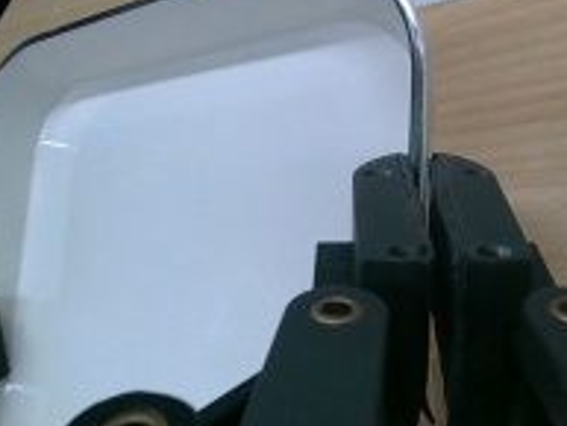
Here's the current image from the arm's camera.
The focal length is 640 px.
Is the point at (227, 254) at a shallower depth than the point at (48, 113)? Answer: Yes
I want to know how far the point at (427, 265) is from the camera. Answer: 74 millimeters
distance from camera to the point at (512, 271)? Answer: 72 millimeters
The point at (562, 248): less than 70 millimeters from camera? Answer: No
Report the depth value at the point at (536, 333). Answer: 64 millimeters
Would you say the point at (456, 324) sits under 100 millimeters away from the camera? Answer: Yes
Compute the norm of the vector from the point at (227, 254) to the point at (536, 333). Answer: 105 millimeters
